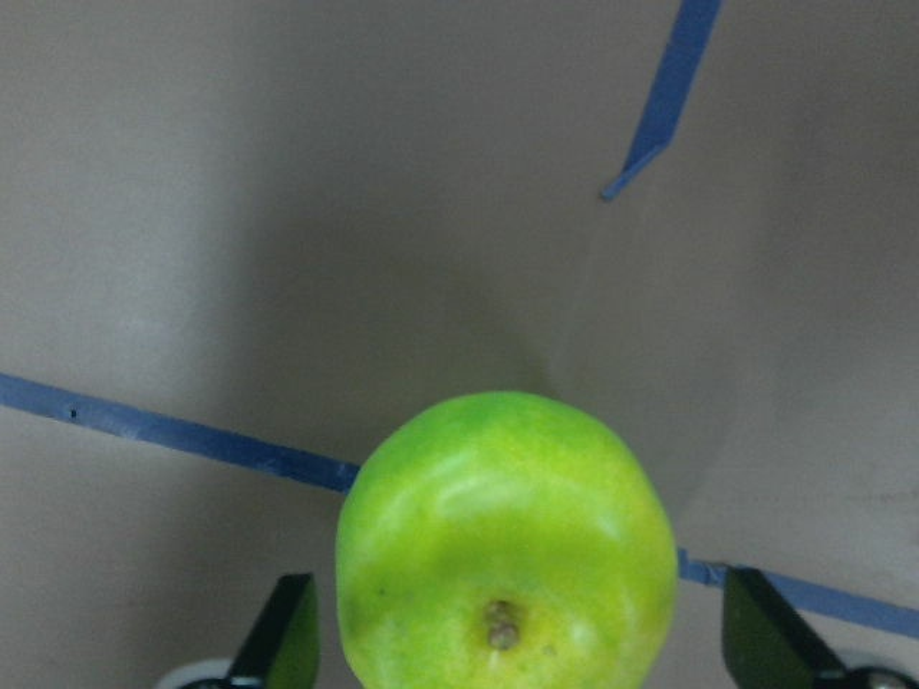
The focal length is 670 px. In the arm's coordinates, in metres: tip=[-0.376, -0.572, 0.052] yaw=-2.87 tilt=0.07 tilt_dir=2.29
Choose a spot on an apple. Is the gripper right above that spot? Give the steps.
Apple: at (506, 546)
Spot straight below the gripper: (515, 585)
Error right in the picture ≈ -0.004 m
Error up in the picture ≈ 0.021 m
Picture right, in the arm's axes = (cos(yaw), sin(yaw)) = (cos(-2.87), sin(-2.87)) = (-0.963, -0.268)
Picture up, in the arm's axes = (-sin(yaw), cos(yaw)) = (0.268, -0.963)
Move = error right × picture right + error up × picture up = -0.004 × (-0.963, -0.268) + 0.021 × (0.268, -0.963) = (0.009, -0.019) m
New position = tip + move = (-0.376, -0.572) + (0.009, -0.019) = (-0.367, -0.591) m
Length of the move = √(0.009² + (-0.019)²) = 0.021 m
Lined up (within 0.02 m)? 0.021 ≥ 0.02, so no
